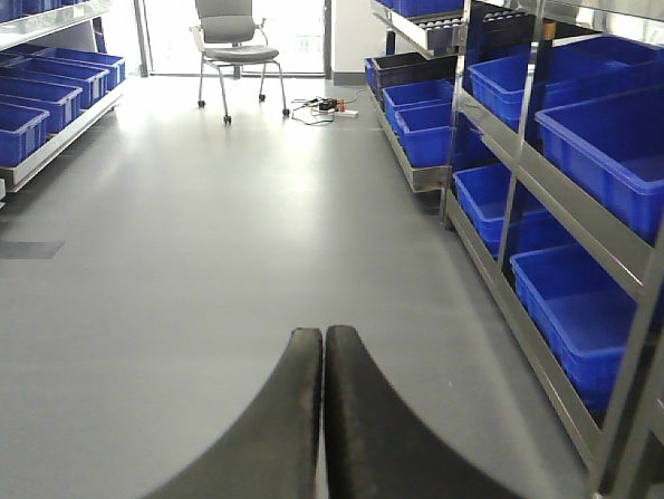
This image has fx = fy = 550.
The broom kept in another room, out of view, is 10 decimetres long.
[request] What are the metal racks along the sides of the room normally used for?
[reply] Storing and holding things
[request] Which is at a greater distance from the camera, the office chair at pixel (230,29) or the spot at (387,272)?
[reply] The office chair at pixel (230,29).
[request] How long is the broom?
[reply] 10 decimetres
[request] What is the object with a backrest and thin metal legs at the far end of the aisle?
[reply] It is a chair.
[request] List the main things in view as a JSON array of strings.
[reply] ["chair", "blue bins", "metal shelves", "cables", "floor", "dark gripper fingers"]
